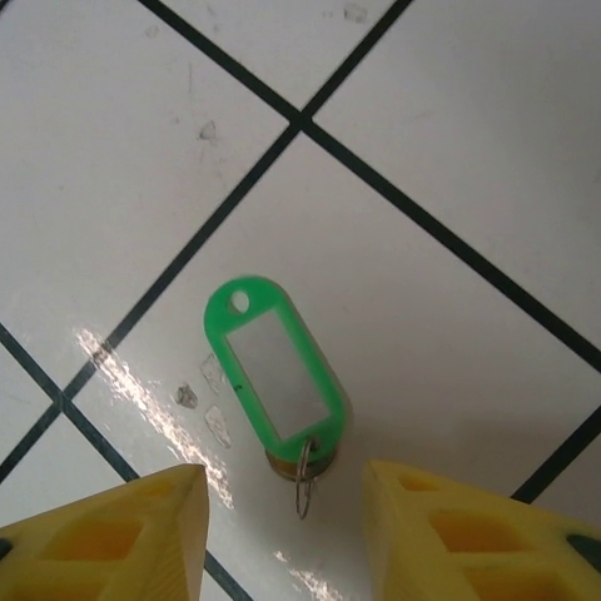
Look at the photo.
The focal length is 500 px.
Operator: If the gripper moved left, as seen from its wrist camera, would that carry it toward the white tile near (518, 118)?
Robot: no
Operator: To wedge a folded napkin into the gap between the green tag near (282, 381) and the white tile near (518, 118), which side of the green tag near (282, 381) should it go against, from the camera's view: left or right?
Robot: right
